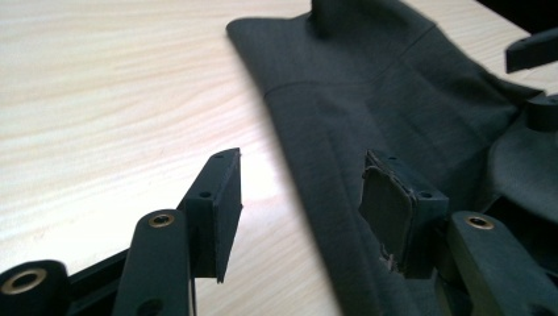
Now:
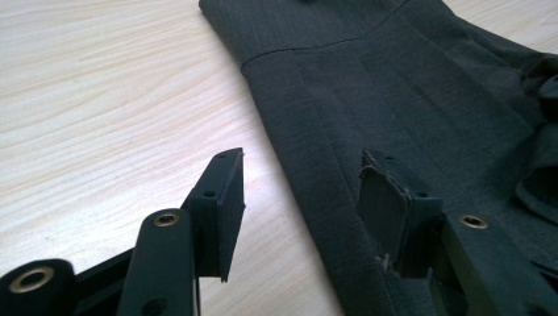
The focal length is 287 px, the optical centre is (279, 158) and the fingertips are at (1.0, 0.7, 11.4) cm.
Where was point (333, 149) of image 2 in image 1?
[342, 177]
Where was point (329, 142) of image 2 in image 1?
[339, 172]
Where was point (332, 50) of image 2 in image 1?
[344, 89]
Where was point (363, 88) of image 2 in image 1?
[369, 126]
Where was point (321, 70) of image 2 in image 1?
[334, 106]
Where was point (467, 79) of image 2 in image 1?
[462, 122]
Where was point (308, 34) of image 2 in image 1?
[324, 70]
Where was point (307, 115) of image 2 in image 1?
[321, 145]
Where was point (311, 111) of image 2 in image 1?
[324, 142]
